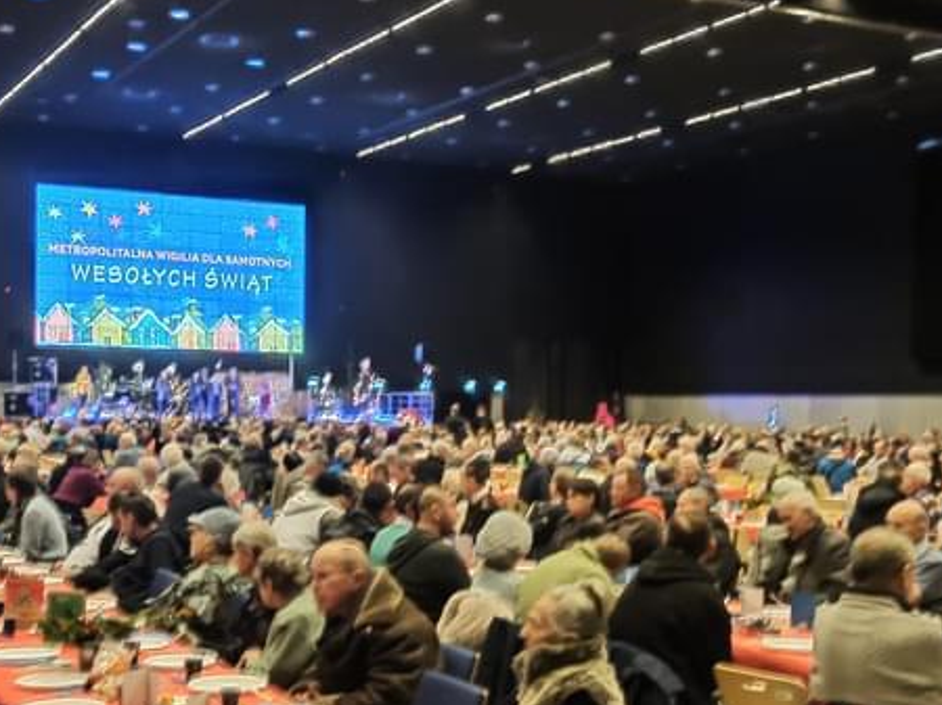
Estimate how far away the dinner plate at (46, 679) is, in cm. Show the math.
Endpoints: (13, 679), (87, 680)
True size ≈ 22.6 cm
Size in pixels = sqrt((87 - 13)^2 + (680 - 679)^2) = 74 px
Focal length ≈ 1450 px
Distance = focal length * true size / size in pixels = 1450 * 22.6 / 74 = 442.8 cm
